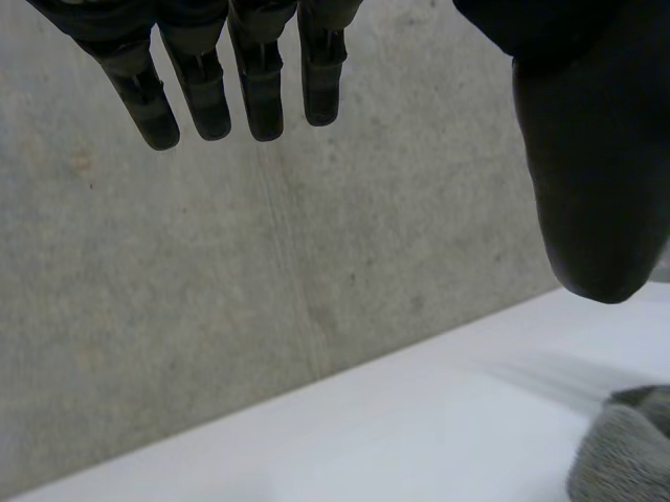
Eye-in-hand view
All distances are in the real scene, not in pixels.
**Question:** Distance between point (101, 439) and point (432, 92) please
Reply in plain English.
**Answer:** The vector from point (101, 439) to point (432, 92) has a length of 77.2 cm.

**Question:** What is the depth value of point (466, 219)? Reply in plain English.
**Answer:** Measured from the camera, point (466, 219) is 78.3 cm away.

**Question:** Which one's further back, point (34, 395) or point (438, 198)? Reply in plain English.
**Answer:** Measured from the camera, the farther of point (34, 395) and point (438, 198) is point (438, 198).

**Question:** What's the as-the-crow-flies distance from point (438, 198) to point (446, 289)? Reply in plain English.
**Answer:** The distance of point (438, 198) from point (446, 289) is about 17.1 cm.

